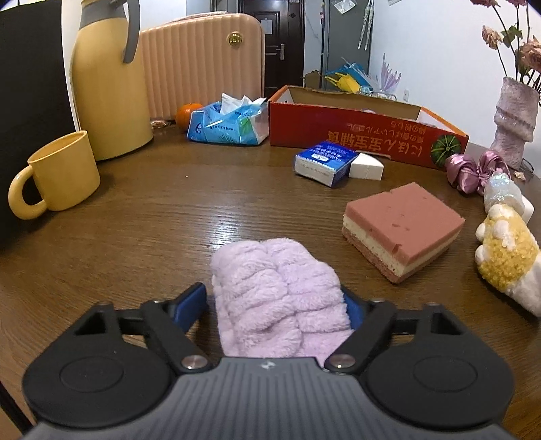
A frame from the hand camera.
I'd like the distance from the camera to the worktop at (162, 220). (Unit: inches) Digits only. 8.9
what's the real distance the worktop at (162, 220) to the fluffy purple cloth at (277, 291)
(Unit: inches) Digits only. 6.4
Determine whether the red box at (365, 135) is positioned at a distance of less than 8.2 inches from the camera. Yes or no? no
distance camera the fluffy purple cloth at (277, 291)
(Unit: inches) Digits only. 4.3
Range to pixel (165, 242)? (Unit: inches) Digits only. 8.0
please estimate depth for pixel (361, 140)
(Unit: inches) Digits only. 13.3
How far is pixel (93, 78) from me, looking through this camera? (Unit: inches) Digits only. 10.6
